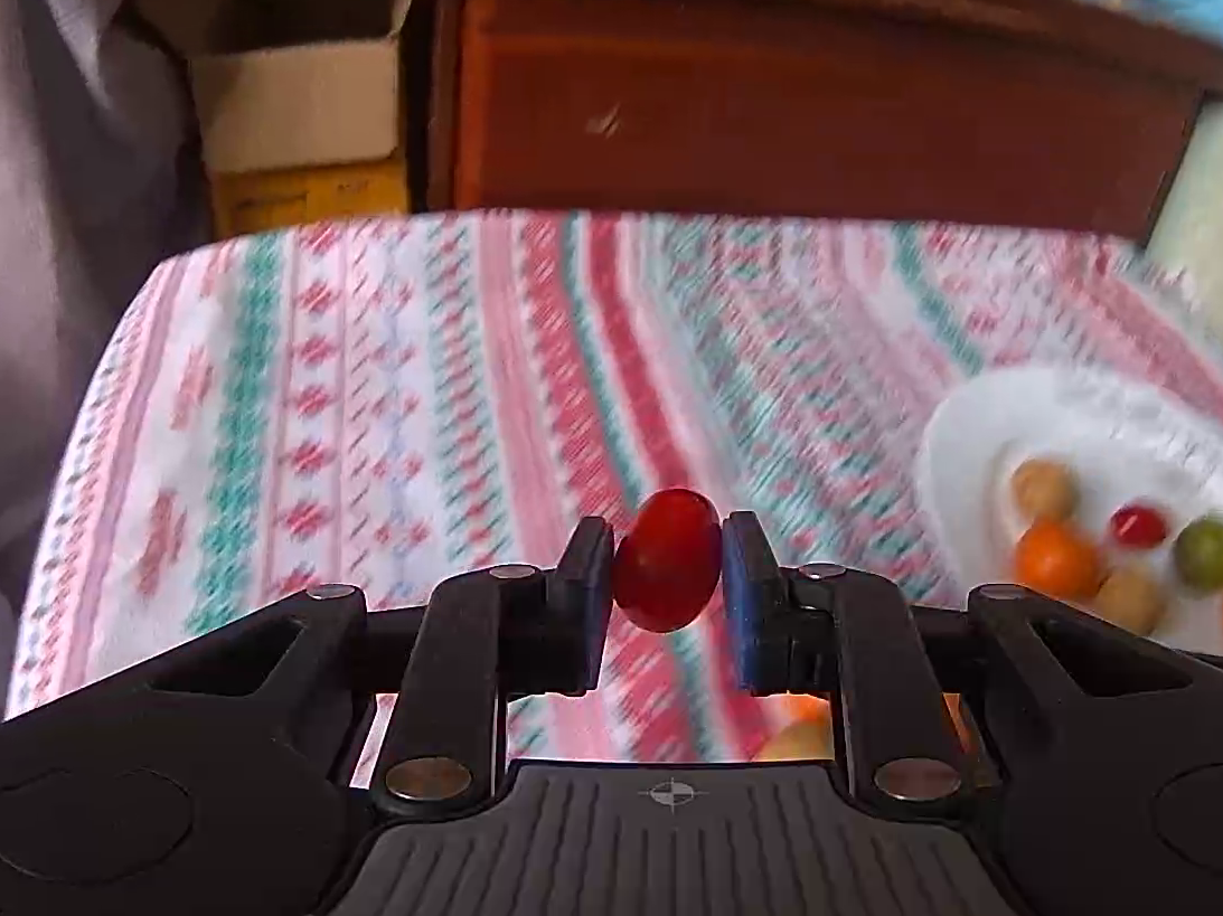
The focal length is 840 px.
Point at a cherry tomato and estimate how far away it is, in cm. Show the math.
Position in the image: (666, 559)
Edge pixels: (651, 632), (686, 489)
Apparent span = √((686 - 651)² + (632 - 489)²) = 147 px
Actual span ≈ 2.7 cm
Distance = focal length · actual span / apparent span = 840 · 2.7 / 147 = 15.4 cm
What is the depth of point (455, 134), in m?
0.359
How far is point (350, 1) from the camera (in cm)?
66.1
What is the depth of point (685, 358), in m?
0.345
